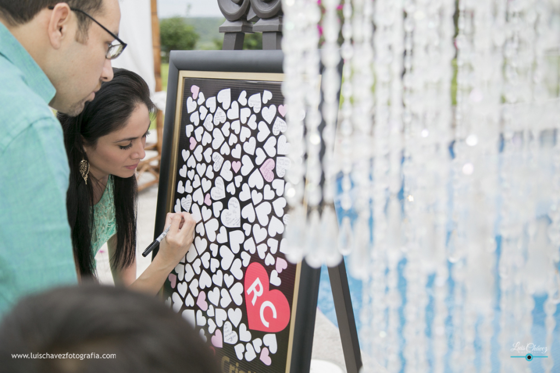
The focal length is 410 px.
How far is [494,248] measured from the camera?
665 mm

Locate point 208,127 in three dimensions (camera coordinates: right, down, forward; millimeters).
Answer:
(-220, -182, 1259)

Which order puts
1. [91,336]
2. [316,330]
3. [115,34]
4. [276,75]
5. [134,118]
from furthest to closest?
[316,330], [134,118], [276,75], [115,34], [91,336]

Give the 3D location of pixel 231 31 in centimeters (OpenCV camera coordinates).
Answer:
(-14, -46, 121)

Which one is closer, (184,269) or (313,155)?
(313,155)

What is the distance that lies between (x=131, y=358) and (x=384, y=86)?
542 mm

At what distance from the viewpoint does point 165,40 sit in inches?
462

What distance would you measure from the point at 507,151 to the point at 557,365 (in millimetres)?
1938

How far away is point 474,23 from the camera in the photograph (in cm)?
63

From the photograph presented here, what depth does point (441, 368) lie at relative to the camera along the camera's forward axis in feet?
2.57

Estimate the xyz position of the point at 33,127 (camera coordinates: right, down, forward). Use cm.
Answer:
(-39, -9, 66)

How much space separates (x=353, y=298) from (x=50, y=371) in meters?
3.05

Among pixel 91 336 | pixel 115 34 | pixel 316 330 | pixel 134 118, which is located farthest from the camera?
pixel 316 330

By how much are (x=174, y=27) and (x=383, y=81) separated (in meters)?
12.1

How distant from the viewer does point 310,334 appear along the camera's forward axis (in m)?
1.01

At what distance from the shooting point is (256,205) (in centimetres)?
111

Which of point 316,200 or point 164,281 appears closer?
point 316,200

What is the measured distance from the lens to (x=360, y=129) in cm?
67

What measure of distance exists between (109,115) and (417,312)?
1021mm

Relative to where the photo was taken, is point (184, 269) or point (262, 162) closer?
point (262, 162)

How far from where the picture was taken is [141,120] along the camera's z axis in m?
1.31

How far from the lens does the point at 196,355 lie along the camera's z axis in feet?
1.30

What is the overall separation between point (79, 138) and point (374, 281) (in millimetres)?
1016
